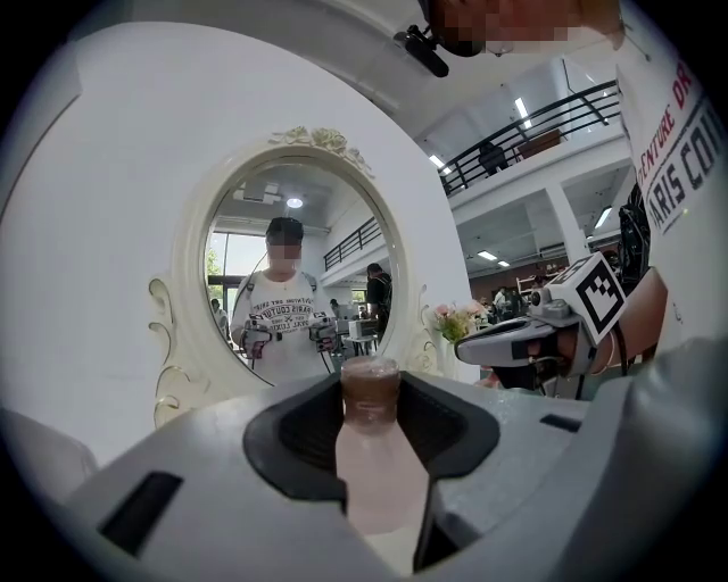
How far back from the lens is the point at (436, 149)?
3725 millimetres
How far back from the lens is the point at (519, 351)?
128 millimetres
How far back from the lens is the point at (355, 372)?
89 millimetres
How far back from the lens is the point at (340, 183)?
435 millimetres
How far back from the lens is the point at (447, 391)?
65 millimetres
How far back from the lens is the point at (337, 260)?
403 millimetres
